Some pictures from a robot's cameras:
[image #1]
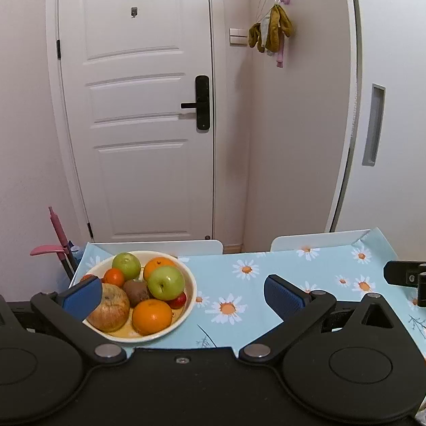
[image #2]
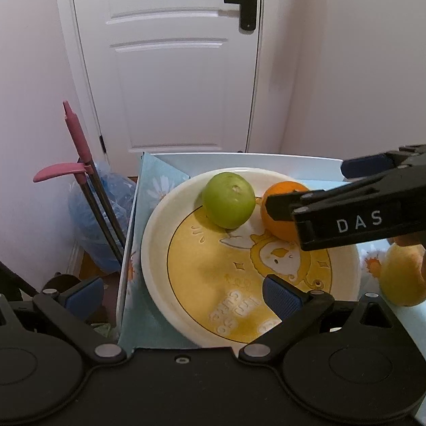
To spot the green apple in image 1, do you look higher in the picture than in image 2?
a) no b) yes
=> a
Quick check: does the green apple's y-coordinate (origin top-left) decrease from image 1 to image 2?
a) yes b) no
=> a
